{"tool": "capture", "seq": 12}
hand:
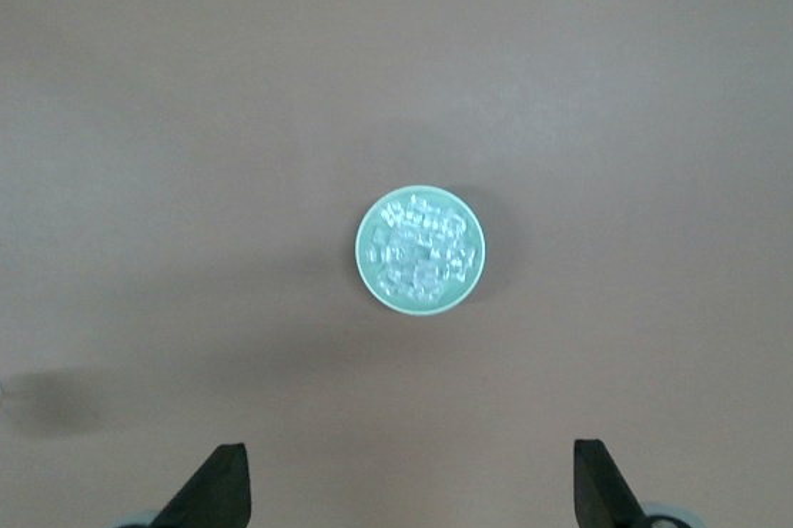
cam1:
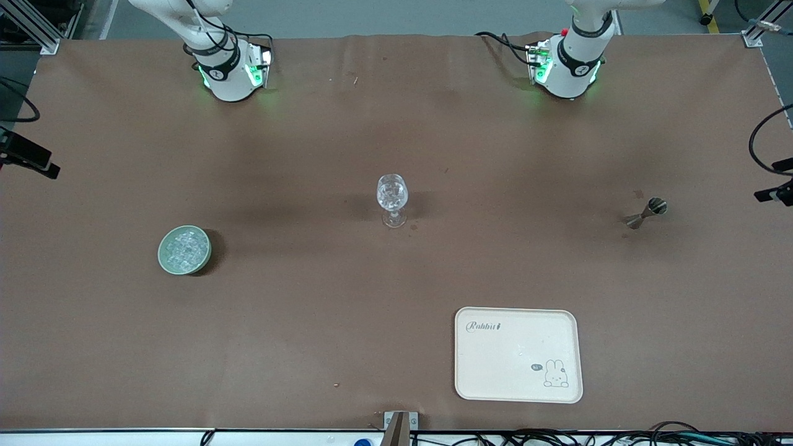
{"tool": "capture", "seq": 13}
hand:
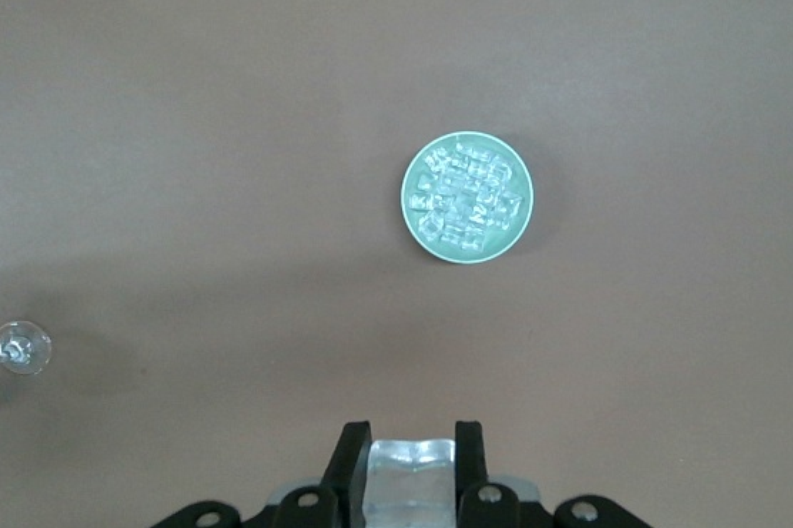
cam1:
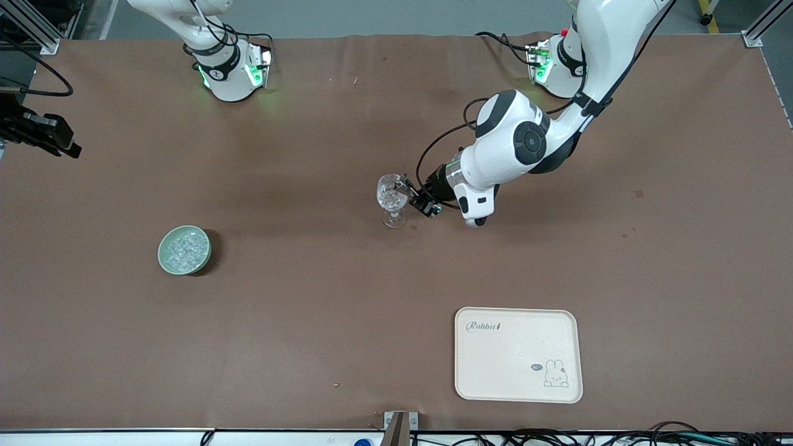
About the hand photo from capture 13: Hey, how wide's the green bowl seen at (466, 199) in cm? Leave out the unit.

13.8

